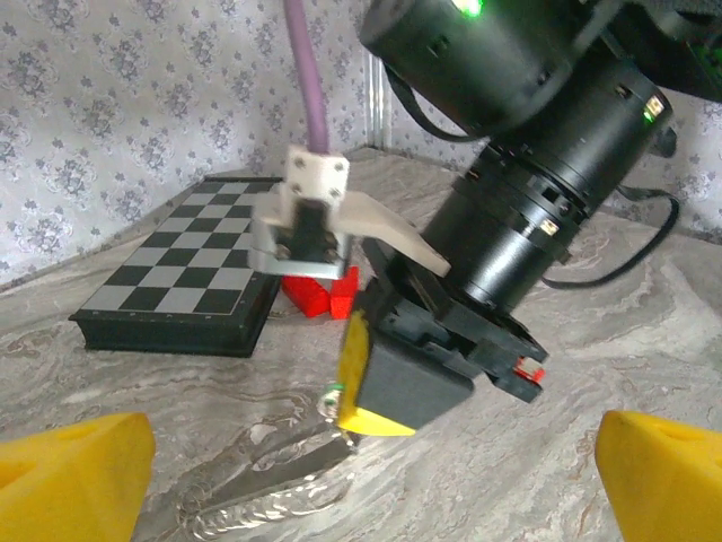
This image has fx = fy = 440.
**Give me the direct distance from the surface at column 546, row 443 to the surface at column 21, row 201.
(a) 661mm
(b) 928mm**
a

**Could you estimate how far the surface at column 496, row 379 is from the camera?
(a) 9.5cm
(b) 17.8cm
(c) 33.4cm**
b

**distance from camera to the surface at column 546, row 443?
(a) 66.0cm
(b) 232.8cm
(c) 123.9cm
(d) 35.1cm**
d

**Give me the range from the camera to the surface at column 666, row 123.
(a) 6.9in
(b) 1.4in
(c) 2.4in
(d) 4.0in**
a

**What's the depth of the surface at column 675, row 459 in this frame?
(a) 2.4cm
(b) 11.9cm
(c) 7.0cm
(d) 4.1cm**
c

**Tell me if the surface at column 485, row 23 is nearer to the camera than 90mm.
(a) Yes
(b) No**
b

